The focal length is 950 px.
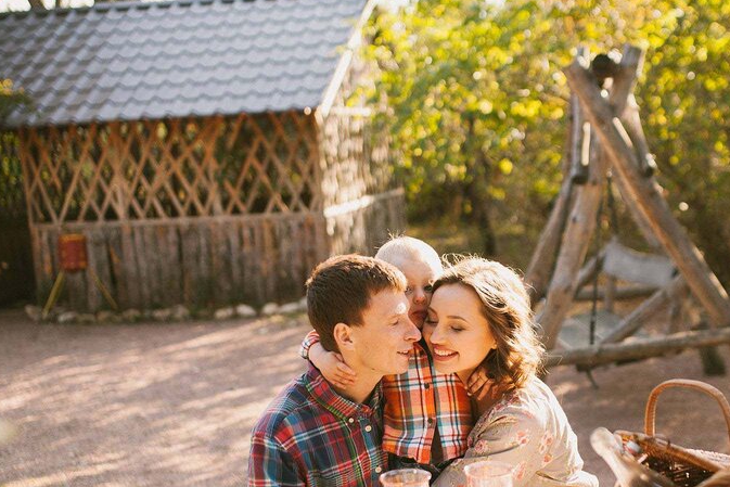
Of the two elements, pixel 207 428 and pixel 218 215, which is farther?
pixel 218 215

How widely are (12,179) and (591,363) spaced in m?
9.76

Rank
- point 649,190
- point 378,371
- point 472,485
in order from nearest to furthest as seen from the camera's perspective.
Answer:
point 472,485, point 378,371, point 649,190

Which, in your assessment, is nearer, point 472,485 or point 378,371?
point 472,485

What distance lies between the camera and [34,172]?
11.5m

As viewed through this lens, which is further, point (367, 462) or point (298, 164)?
point (298, 164)

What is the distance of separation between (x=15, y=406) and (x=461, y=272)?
16.2ft

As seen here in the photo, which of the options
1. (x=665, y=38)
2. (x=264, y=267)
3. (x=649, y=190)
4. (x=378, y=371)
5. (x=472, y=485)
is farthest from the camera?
(x=264, y=267)

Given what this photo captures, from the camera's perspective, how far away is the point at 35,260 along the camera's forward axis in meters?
11.3

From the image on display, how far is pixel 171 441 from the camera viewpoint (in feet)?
20.0

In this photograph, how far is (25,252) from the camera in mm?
12809

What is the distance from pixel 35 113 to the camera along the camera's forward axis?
11.1 meters

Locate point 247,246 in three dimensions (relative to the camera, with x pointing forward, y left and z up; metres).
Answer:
(11.05, 1.32, -0.05)

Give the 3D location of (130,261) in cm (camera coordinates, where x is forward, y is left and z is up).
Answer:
(1114, 266, -23)

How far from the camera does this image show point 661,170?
8832mm

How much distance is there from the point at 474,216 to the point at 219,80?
4.10 m

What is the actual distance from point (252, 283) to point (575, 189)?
230 inches

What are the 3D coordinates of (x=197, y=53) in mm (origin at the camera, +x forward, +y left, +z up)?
(11653, 1951, 2225)

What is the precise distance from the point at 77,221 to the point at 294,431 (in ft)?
30.4

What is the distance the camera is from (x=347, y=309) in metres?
2.63

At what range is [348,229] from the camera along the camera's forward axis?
11.9 meters

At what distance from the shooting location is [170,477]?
542 cm

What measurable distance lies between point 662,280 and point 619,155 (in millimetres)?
1688
